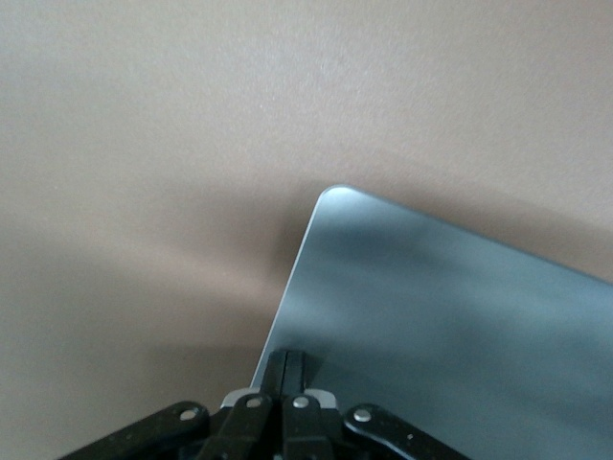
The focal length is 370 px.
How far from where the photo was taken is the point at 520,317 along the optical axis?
0.154m

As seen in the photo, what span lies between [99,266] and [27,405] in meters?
0.086

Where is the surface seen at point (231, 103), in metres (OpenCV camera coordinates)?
(-0.032, -0.053, 0.150)

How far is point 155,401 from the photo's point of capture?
0.180 metres

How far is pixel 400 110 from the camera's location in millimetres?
147

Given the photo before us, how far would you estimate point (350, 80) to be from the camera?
146 millimetres

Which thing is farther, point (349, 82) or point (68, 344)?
point (68, 344)

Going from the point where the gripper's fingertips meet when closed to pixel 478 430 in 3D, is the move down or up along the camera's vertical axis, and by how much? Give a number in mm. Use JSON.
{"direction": "down", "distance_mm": 26}

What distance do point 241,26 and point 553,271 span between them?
6.24 inches

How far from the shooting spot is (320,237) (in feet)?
0.501

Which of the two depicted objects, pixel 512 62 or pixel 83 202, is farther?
pixel 83 202

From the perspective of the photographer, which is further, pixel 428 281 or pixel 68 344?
pixel 68 344

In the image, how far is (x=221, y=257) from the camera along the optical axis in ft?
0.537

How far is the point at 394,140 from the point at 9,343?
0.203 metres

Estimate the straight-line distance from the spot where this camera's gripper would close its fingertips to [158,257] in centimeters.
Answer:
7.7

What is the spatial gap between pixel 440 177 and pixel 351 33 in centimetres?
6.6

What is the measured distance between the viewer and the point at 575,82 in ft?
0.463

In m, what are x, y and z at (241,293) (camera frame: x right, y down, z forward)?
(-0.030, 0.027, 0.166)

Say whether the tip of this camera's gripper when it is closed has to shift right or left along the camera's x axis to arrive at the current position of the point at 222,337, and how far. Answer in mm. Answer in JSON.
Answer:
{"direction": "left", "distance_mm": 30}

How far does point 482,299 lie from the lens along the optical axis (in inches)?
6.04

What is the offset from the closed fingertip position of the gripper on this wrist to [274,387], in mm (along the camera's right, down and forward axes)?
(-2, -8, -34)

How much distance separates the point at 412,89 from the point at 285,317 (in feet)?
0.350

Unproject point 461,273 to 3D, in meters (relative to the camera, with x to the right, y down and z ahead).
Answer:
(0.062, 0.016, 0.152)

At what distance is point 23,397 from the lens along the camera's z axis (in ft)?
0.604
